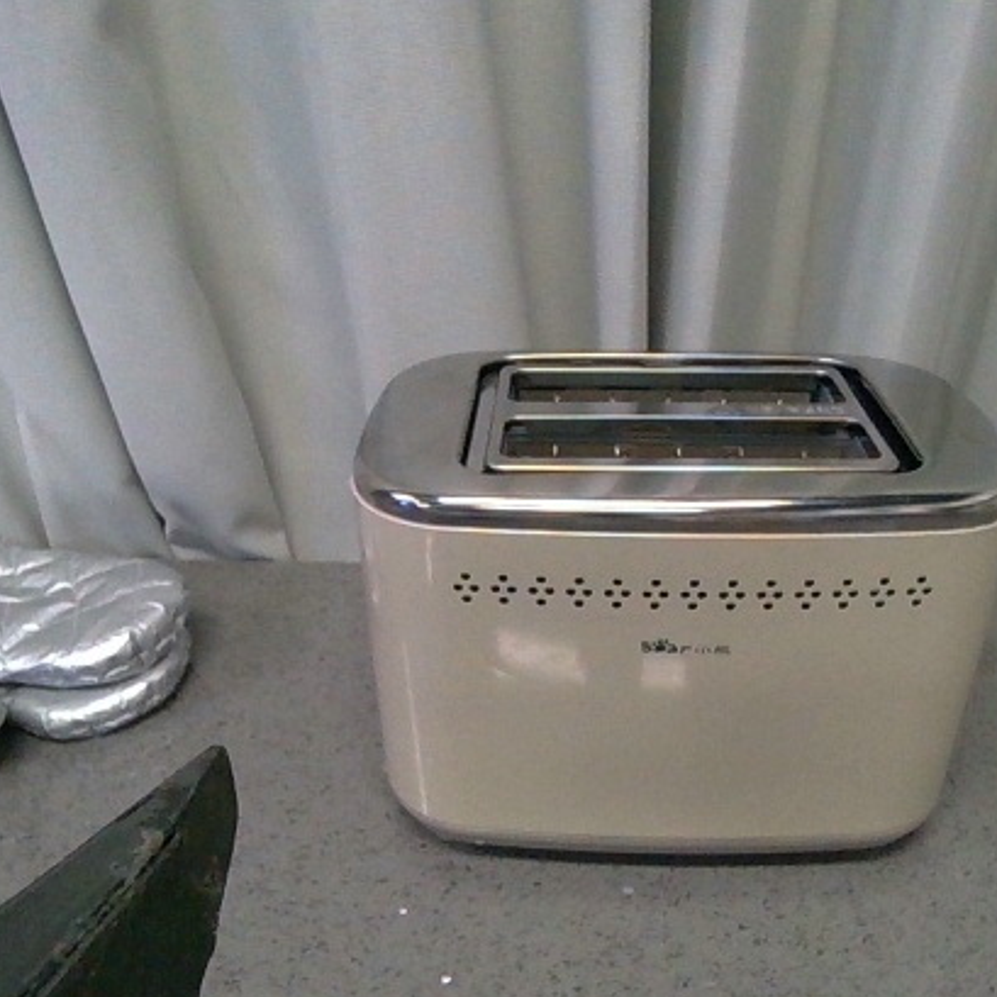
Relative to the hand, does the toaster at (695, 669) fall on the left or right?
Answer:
right
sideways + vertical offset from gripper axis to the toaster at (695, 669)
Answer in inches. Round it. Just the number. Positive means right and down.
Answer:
(2, 6)
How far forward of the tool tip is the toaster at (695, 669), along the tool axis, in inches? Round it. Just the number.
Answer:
8
